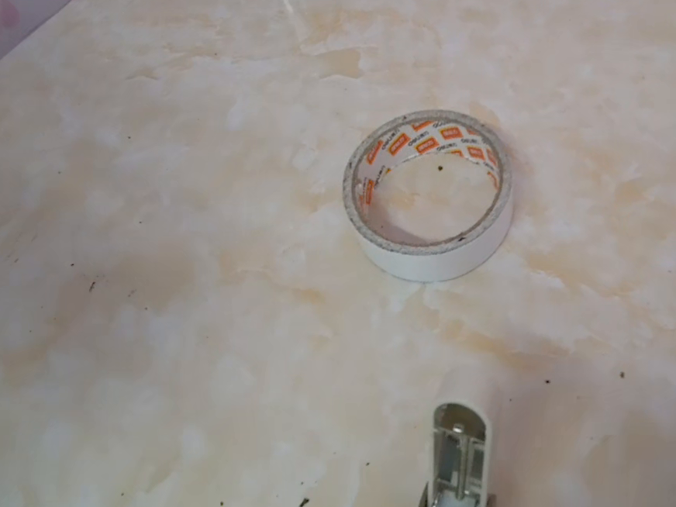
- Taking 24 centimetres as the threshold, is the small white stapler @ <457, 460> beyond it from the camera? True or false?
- False
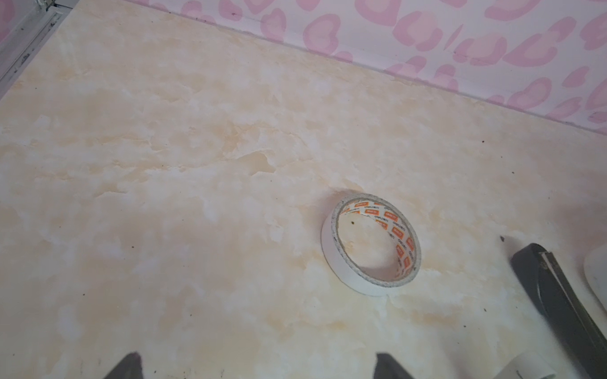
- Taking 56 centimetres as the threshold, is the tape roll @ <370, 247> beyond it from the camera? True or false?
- False
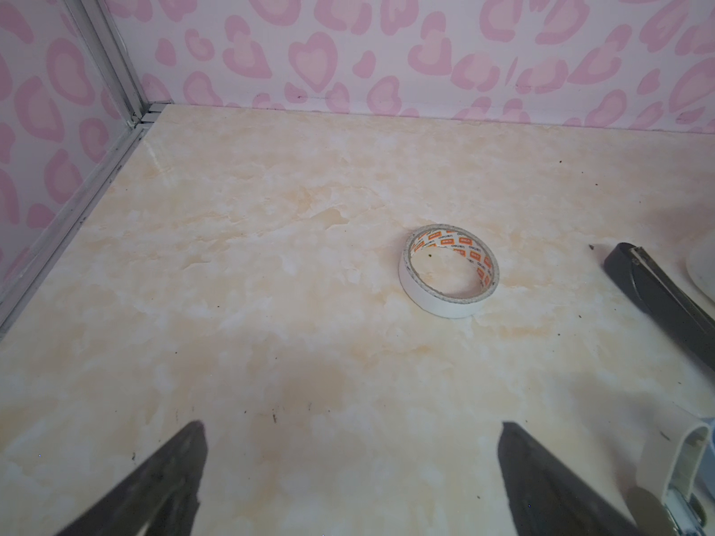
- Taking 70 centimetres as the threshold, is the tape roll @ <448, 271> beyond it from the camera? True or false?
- False
